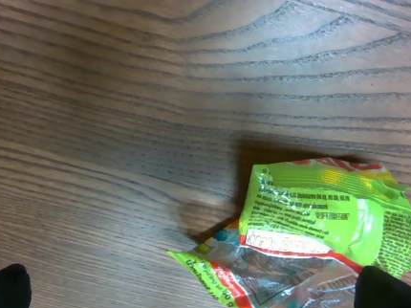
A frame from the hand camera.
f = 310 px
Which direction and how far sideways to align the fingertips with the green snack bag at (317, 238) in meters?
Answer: 0.071 metres right
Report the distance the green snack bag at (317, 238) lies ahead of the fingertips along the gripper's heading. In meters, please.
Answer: around 0.066 metres
